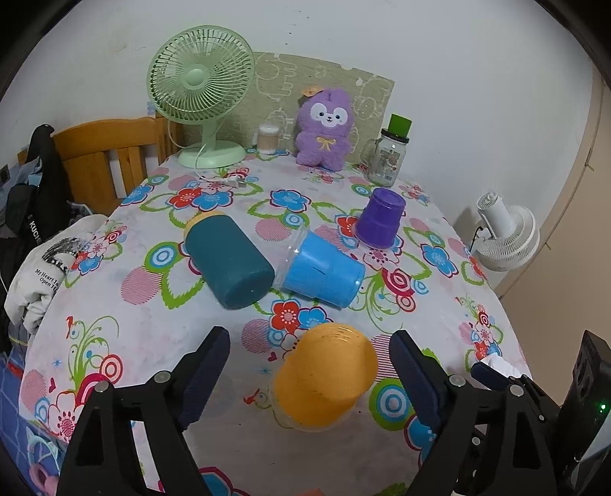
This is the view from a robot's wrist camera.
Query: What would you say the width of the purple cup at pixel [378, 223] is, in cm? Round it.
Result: 6 centimeters or so.
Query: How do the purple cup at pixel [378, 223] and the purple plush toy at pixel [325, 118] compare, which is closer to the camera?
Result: The nearer one is the purple cup.
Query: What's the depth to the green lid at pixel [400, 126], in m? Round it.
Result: Approximately 0.44 meters.
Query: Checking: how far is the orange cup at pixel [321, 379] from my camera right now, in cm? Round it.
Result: Roughly 12 centimeters from the viewpoint.
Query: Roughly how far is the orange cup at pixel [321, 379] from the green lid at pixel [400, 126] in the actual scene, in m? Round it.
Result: approx 0.54 meters
